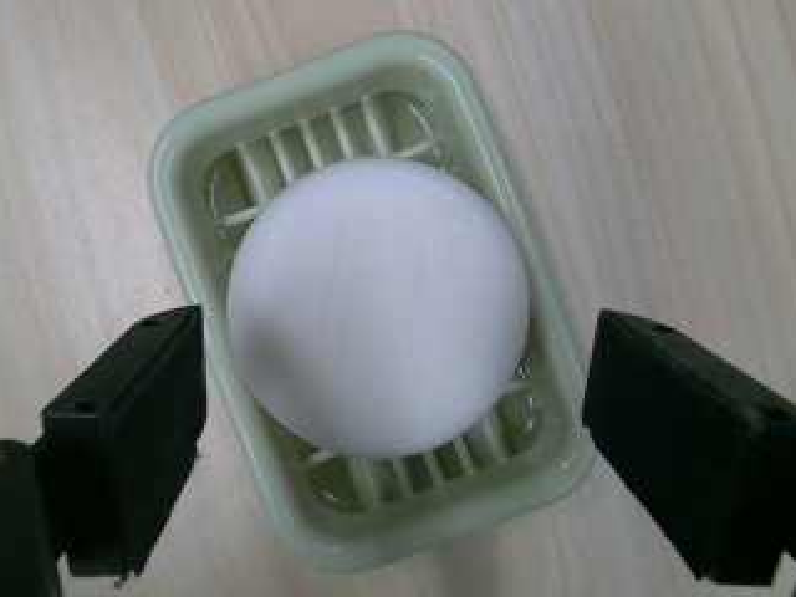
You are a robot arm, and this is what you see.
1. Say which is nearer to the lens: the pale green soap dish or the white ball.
I'd say the white ball.
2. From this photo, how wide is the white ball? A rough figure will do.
Maybe 6 cm.
